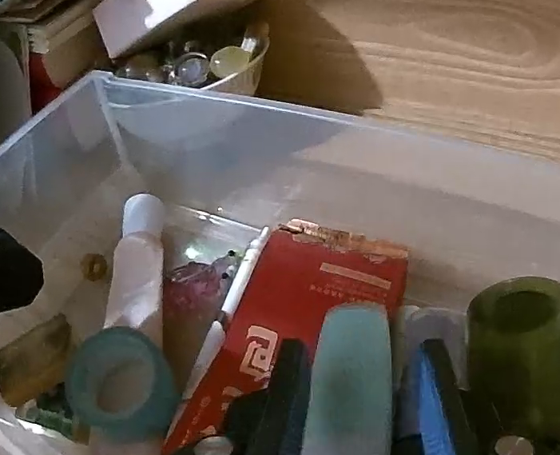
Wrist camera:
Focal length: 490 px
viewer distance to pixel (97, 46): 28.1 centimetres
the brown eraser seen at (35, 356) depth estimate: 16.8 centimetres
d(pixel (176, 398), the teal tape roll seen at (119, 384)): 2.4 centimetres
viewer distance to the dark green cup seen at (526, 360): 13.6 centimetres
distance between the dark green cup seen at (526, 360) and the brown eraser seen at (35, 356): 17.3 centimetres
pixel (18, 163) camera distance: 20.0 centimetres
more distant of pixel (176, 398) / pixel (66, 73): Pixel (66, 73)
pixel (299, 417) distance from the red packet seen at (319, 296): 8.3 centimetres
